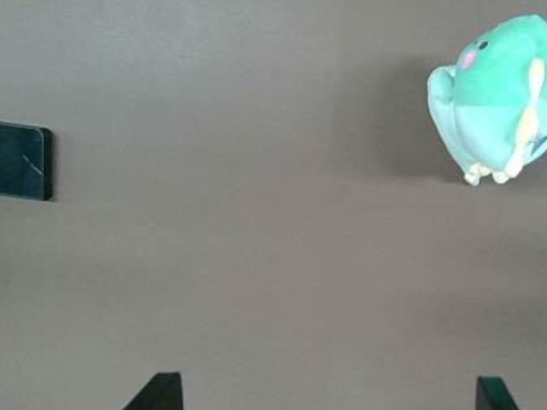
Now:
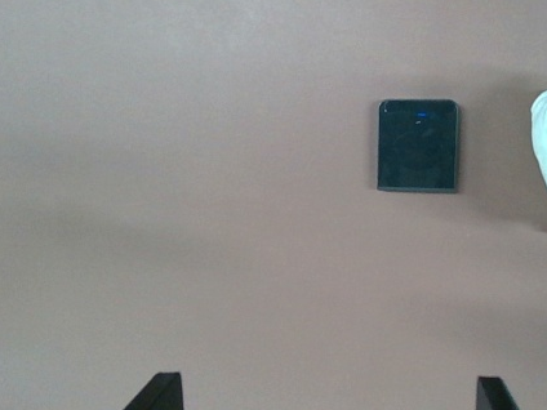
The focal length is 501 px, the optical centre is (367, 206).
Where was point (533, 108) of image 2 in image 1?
[428, 83]
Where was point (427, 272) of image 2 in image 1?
[358, 225]
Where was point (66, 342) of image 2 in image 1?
[47, 323]
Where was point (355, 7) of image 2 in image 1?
[278, 10]
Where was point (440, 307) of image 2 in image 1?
[372, 253]
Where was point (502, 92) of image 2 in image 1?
[403, 72]
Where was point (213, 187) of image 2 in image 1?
[170, 171]
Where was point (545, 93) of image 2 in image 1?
[435, 70]
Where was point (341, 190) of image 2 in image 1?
[280, 163]
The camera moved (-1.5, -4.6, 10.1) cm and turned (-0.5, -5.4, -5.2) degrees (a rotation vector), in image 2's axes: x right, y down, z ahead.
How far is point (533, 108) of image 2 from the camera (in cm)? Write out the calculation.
Match in image 1: (428, 83)
Lens distortion: small
Without the rotation = (428, 83) rotated by (0.5, 5.4, 5.2) degrees = (488, 85)
Shift in x = 488 − 533 = -45 px
Pixels from centre = 488 − 367 = 121 px
Depth = (focal length × move right − pixels from centre × move ahead) / shift = (501 × (-1.5) − 121 × 10.1) / (-45) = (-751.5 − 1222.1) / (-45) = -1973.6 / (-45) = 43.9 cm
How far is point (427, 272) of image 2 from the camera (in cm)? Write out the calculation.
Match in image 1: (358, 225)
Lens distortion: small
Without the rotation = (358, 225) rotated by (0.5, 5.4, 5.2) degrees = (404, 222)
Shift in y = 222 − 272 = -50 px
Pixels from centre = 222 − 206 = 16 px
Depth = (focal length × move down − pixels from centre × move ahead) / shift = (501 × (-4.6) − 16 × 10.1) / (-50) = (-2304.6 − 161.6) / (-50) = -2466.2 / (-50) = 49.3 cm
